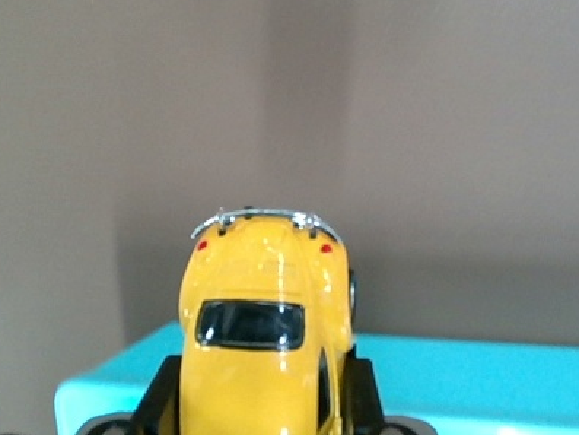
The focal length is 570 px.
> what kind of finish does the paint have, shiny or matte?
shiny and glossy
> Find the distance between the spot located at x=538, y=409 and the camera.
25.0 cm
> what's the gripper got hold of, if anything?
it looks like it's holding a yellow toy car between its black fingers.
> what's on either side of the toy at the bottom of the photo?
black gripper fingers
